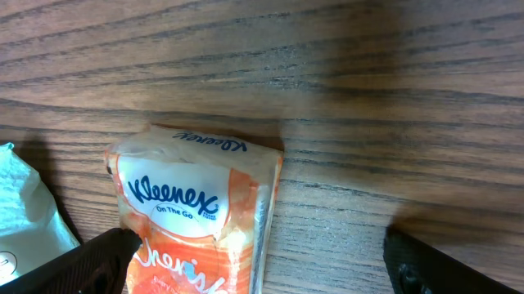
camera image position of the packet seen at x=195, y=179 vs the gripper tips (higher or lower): higher
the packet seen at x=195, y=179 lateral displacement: 18 millimetres to the left
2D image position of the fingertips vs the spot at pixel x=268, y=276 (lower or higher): higher
